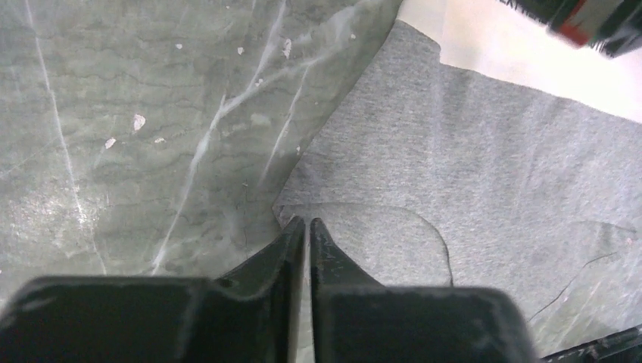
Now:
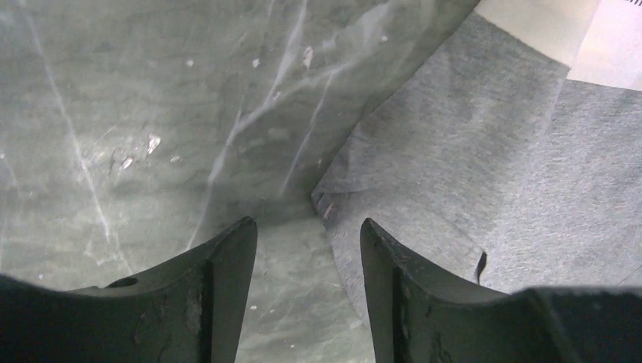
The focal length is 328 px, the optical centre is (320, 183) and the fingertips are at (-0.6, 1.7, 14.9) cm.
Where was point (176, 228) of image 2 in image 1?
[156, 216]
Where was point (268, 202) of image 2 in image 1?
[249, 188]
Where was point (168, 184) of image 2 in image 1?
[150, 167]
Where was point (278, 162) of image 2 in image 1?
[260, 148]
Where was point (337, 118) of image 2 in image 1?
[313, 106]
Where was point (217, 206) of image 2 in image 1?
[199, 192]
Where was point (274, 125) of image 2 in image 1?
[256, 110]
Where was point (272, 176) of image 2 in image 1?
[254, 162]
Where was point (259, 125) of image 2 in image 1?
[242, 110]
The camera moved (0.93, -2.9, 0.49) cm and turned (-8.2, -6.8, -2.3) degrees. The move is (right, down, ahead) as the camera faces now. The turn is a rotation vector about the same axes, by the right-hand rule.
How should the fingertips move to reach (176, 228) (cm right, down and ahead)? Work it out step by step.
Same point in image 1: (156, 216)
Lens distortion: small
Without the rotation = (156, 216) rotated by (8.2, 6.8, 2.3) degrees = (202, 163)
Disparity in y = 163 - 228 = -65 px
Pixels from centre = 163 - 183 = -20 px
Depth = (focal length · move down - pixels from centre · move ahead) / disparity = (328 · (-2.9) - (-20) · 0.49) / (-65) = (-951.2 - (-9.8)) / (-65) = -941.4 / (-65) = 14.5 cm
Right of the camera = (x - centre x) · depth / focal length = (176 - 320) · 14.5 / 328 = -6.4 cm
Down from the camera = (y - centre y) · depth / focal length = (228 - 183) · 14.5 / 328 = 2.0 cm
Offset = (right, down, depth) - fingertips = (-6.4, 2.0, 14.5) - (-0.6, 1.7, 14.9) = (-5.8, 0.3, -0.4) cm
Between the fingers? no
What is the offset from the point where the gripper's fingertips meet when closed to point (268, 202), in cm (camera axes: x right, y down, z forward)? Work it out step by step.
Same point in image 1: (249, 188)
Lens distortion: small
Without the rotation = (249, 188) rotated by (8.2, 6.8, 2.3) degrees = (289, 139)
Disparity in y = 139 - 202 = -63 px
Pixels from centre = 139 - 183 = -44 px
Depth = (focal length · move down - pixels from centre · move ahead) / disparity = (328 · (-2.9) - (-44) · 0.49) / (-63) = (-951.2 - (-21.56)) / (-63) = -929.64 / (-63) = 14.8 cm
Right of the camera = (x - centre x) · depth / focal length = (268 - 320) · 14.8 / 328 = -2.3 cm
Down from the camera = (y - centre y) · depth / focal length = (202 - 183) · 14.8 / 328 = 0.9 cm
Offset = (right, down, depth) - fingertips = (-2.3, 0.9, 14.8) - (-0.6, 1.7, 14.9) = (-1.7, -0.8, -0.1) cm
Between the fingers? maybe
